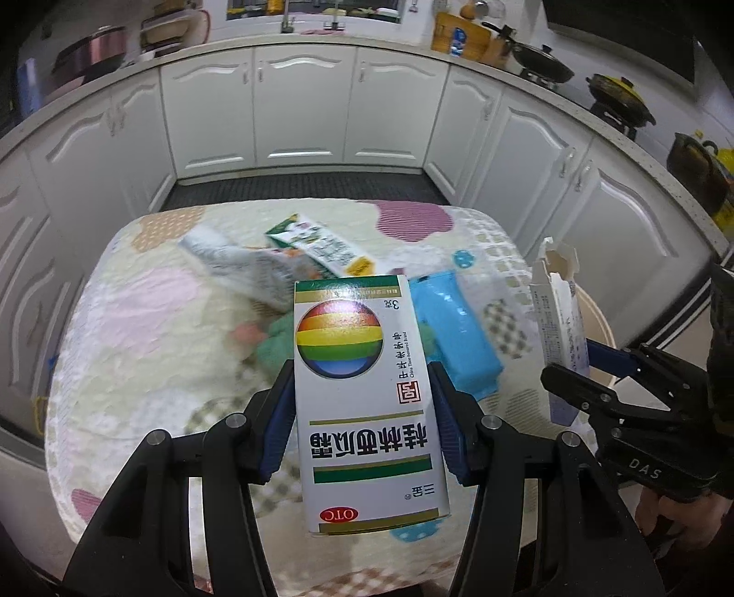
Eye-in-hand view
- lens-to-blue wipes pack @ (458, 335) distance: 22.3 cm
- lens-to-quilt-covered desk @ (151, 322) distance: 21.8 cm
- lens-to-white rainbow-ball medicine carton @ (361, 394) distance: 9.7 cm
